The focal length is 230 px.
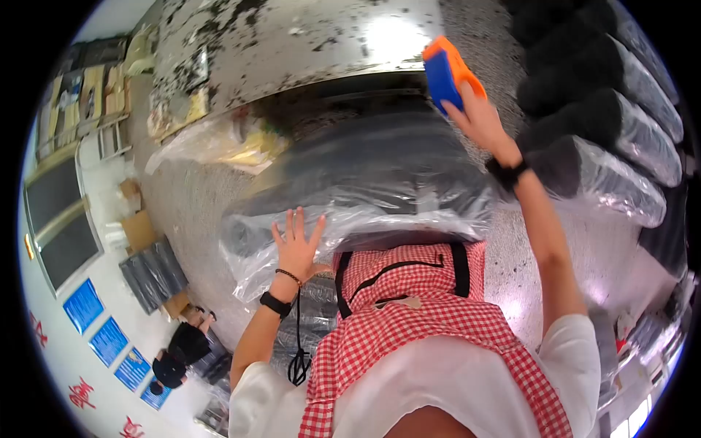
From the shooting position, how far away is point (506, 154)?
0.273m

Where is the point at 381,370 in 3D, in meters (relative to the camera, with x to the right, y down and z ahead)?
(0.020, 0.140, 0.185)

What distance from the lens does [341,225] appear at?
47.8cm

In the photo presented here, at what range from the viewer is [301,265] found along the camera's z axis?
0.430m

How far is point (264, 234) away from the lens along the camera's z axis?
494 mm

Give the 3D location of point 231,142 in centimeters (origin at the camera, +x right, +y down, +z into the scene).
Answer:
(-55.1, -35.9, 79.6)

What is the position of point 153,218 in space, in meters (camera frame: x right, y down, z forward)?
(-2.677, -0.096, 1.961)

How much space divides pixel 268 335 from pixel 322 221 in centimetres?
25.1

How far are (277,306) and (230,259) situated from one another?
0.283 meters

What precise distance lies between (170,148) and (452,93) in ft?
2.746

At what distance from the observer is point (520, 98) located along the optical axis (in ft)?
2.810

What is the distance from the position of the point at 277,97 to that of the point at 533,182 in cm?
135.1

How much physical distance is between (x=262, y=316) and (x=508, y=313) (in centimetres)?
203.5

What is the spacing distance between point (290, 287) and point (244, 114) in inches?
30.62

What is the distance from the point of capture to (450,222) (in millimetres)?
433

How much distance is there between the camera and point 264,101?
1.148 meters

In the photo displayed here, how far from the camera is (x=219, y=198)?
157.7 centimetres

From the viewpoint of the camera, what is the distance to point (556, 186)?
0.478 m

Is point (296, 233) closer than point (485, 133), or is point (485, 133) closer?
point (485, 133)

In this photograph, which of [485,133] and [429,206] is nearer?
[485,133]
